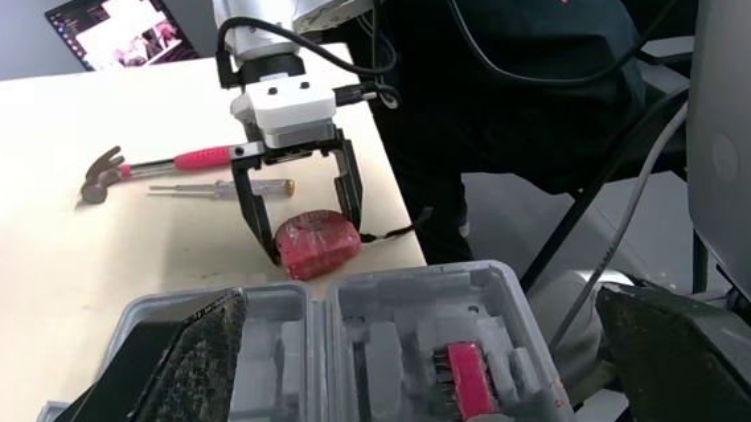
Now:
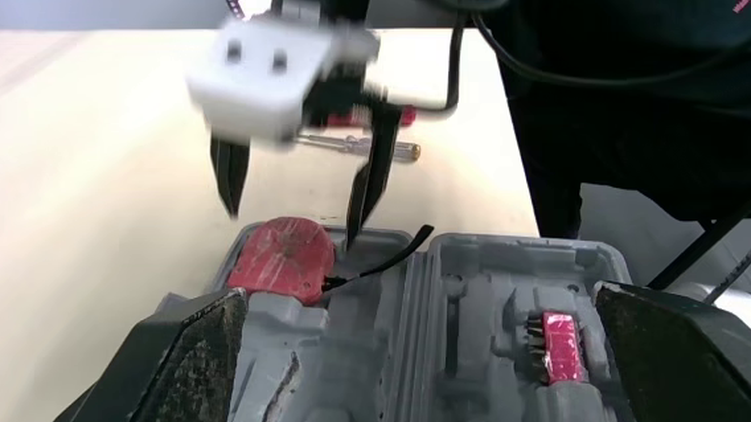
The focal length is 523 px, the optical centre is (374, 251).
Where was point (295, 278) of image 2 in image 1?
hidden
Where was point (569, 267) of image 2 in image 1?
[466, 290]
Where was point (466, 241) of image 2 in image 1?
[362, 281]
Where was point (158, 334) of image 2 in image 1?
on the gripper
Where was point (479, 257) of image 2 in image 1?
[378, 295]
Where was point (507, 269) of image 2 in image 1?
[407, 301]
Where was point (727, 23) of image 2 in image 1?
[558, 12]
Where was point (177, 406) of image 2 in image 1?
on the gripper
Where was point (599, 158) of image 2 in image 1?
[471, 148]
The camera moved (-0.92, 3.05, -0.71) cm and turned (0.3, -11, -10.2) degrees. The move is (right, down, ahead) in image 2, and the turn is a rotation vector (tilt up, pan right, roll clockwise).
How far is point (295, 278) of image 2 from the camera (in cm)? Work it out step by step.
Same point in image 1: hidden, so can't triangulate
Depth by eye: about 30.3 cm
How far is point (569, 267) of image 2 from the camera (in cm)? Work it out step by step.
Same point in image 1: (466, 290)
Lens distortion: small
Corrected for the turn = (466, 290) rotated by (-0.3, 11, 10.2) degrees = (565, 321)
Disparity in y = 321 - 267 = 54 px
Pixels from centre = 321 - 251 = 70 px
Depth = (focal length * move down - pixels from centre * move ahead) / disparity = (523 * 3.05 - 70 * (-0.71)) / 54 = (1595.15 - (-49.7)) / 54 = 1644.85 / 54 = 30.5 cm
